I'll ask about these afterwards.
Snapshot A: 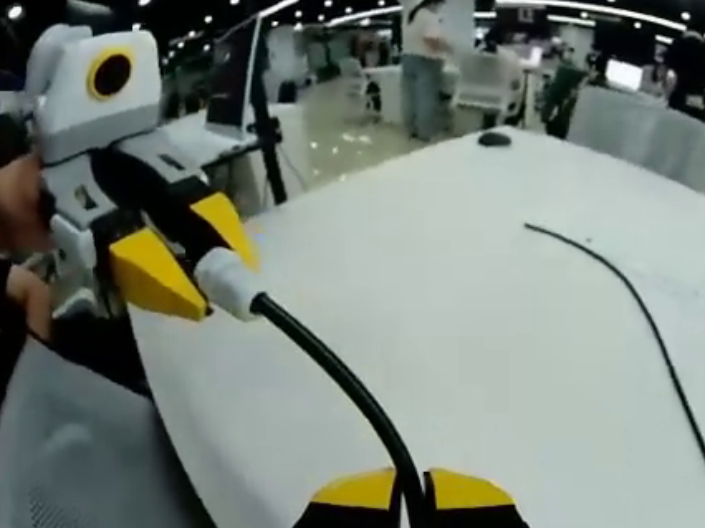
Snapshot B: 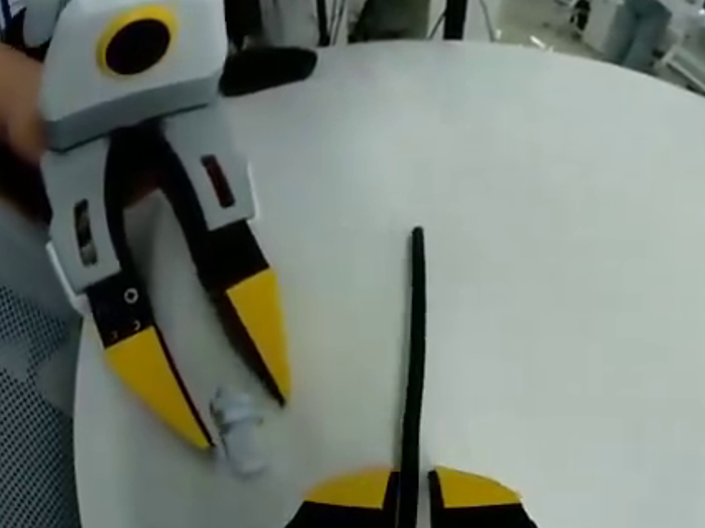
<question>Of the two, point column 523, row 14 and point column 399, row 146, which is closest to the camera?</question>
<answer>point column 399, row 146</answer>
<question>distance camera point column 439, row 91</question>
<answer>around 0.3 m</answer>
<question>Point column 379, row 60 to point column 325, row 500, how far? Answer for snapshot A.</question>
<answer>around 5.9 m</answer>
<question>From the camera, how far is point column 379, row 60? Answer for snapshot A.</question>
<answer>around 4.9 m</answer>
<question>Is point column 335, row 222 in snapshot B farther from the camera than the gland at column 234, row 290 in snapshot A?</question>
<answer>yes</answer>
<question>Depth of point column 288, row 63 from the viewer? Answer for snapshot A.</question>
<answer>around 4.9 m</answer>
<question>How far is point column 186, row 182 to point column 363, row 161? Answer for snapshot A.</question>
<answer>around 3.1 m</answer>
